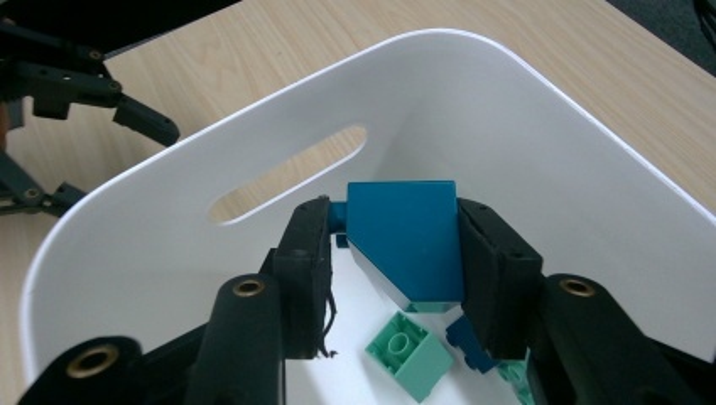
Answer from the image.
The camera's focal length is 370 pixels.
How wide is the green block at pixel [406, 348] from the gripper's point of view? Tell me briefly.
The green block at pixel [406, 348] has a width of 1.6 inches.
